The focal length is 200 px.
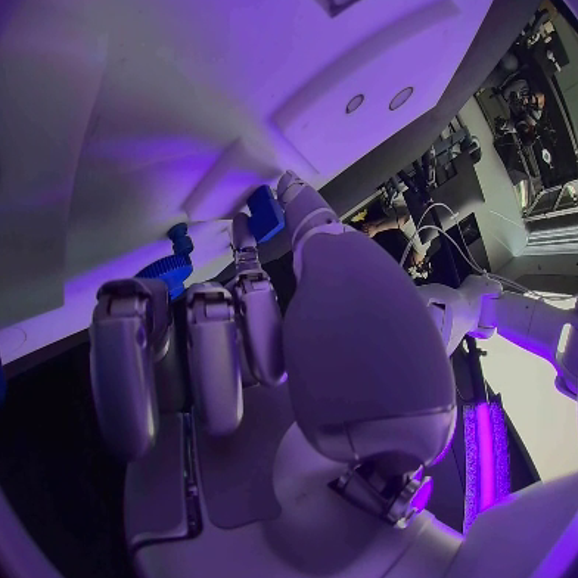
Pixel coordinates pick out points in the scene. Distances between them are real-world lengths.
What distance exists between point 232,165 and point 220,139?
0.043ft

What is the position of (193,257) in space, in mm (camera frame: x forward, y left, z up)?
(181, 93, 24)

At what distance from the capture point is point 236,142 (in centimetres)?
8.1

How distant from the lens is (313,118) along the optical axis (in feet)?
0.272

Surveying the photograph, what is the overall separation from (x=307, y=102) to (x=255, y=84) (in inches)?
1.06

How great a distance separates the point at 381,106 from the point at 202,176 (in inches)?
4.61

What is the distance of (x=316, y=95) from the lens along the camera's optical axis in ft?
0.234

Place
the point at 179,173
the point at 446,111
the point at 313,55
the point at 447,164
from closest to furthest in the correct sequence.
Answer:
the point at 313,55
the point at 179,173
the point at 446,111
the point at 447,164

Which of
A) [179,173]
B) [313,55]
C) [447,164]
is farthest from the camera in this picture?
[447,164]

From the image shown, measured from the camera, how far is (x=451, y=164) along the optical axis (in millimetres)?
961

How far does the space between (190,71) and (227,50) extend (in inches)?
0.48

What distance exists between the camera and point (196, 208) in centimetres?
10.0

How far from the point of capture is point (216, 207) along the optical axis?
0.361ft

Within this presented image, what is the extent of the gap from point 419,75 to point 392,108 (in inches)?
1.15

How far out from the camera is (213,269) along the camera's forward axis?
0.898 feet

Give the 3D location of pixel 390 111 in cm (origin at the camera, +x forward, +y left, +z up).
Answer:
(11.0, -7.5, 10.3)

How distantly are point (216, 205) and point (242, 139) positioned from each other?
0.039 m

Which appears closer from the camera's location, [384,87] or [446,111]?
[384,87]

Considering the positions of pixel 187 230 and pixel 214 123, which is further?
pixel 187 230

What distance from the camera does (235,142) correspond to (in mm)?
80

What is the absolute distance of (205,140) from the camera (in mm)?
69

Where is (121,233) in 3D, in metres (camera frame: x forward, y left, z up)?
(0.081, 0.089, 0.021)
